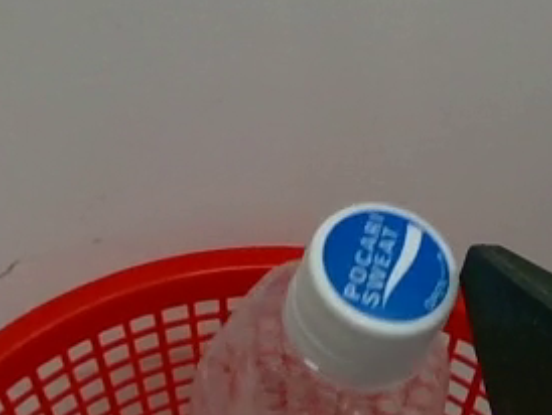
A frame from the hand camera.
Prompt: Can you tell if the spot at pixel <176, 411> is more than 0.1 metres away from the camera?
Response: Yes

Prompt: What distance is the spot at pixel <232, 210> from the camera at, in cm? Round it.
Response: About 28 centimetres

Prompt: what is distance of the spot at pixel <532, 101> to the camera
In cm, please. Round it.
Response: About 28 centimetres

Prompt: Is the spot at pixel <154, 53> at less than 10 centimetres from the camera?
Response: No

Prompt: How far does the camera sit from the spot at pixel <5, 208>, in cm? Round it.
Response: About 27 centimetres

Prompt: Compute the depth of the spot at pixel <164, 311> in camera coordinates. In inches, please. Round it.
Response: About 11 inches

